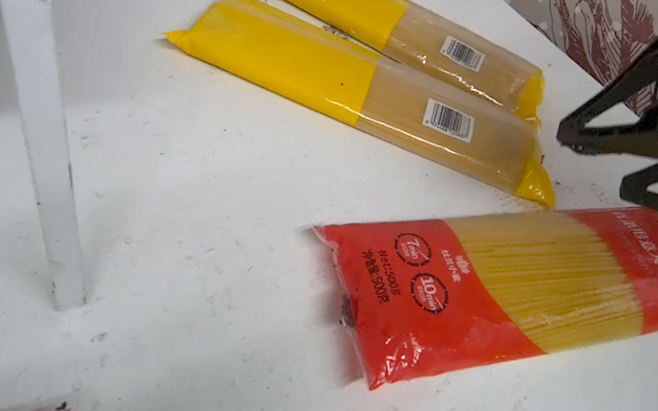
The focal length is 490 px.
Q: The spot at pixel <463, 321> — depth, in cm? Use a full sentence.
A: The photo places the spot at pixel <463, 321> at a depth of 26.0 cm.
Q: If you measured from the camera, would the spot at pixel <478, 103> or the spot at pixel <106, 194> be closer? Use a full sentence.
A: Weighing the spot at pixel <478, 103> against the spot at pixel <106, 194> for camera distance, the nearer is the spot at pixel <106, 194>.
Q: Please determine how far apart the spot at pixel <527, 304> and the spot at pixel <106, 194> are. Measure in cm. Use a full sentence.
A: The spot at pixel <527, 304> and the spot at pixel <106, 194> are 24.3 cm apart.
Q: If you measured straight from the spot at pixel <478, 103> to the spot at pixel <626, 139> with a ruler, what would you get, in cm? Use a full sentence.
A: The 3D distance between the spot at pixel <478, 103> and the spot at pixel <626, 139> comes to 15.4 cm.
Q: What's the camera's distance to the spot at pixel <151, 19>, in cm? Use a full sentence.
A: The depth of the spot at pixel <151, 19> is 38.4 cm.
